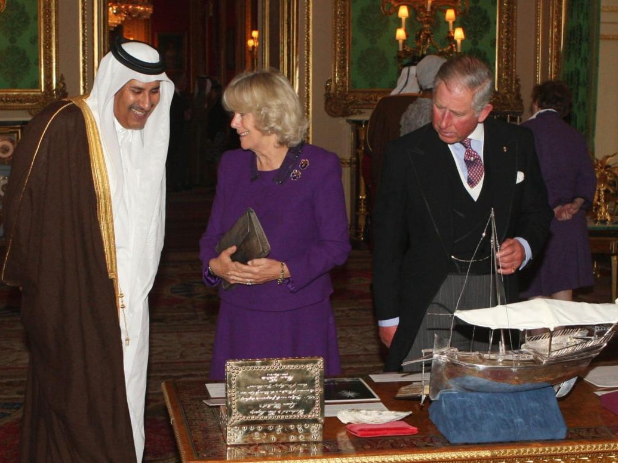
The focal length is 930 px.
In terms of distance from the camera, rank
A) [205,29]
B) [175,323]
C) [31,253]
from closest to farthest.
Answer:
[31,253] → [175,323] → [205,29]

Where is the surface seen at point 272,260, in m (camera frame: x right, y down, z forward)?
(-0.13, 0.10, 3.22)

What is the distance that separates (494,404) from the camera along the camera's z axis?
2443 mm

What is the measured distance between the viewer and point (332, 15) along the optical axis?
10.7 m

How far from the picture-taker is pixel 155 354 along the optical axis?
20.1ft

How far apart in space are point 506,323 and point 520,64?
9467 mm

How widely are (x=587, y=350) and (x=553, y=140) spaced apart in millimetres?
3326

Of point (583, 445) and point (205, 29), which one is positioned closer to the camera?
point (583, 445)

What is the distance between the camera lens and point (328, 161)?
10.9 ft

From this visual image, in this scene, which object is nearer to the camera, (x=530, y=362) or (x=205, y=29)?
(x=530, y=362)

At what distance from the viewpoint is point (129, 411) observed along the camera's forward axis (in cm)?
316

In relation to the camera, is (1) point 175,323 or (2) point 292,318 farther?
(1) point 175,323

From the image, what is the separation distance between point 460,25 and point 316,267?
8504 mm

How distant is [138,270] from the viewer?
10.7ft

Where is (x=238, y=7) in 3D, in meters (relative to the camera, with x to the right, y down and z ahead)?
(-1.37, -4.35, 17.96)

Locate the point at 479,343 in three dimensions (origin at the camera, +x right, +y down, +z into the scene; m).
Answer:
(0.58, 0.38, 3.19)

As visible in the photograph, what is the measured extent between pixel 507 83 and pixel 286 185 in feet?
28.1

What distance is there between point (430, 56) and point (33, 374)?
392cm

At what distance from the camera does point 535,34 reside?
36.8 feet

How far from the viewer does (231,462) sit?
7.28 feet

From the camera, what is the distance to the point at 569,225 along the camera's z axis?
5.72m

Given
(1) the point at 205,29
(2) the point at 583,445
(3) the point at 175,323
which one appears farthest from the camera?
(1) the point at 205,29

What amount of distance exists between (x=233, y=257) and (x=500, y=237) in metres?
0.91
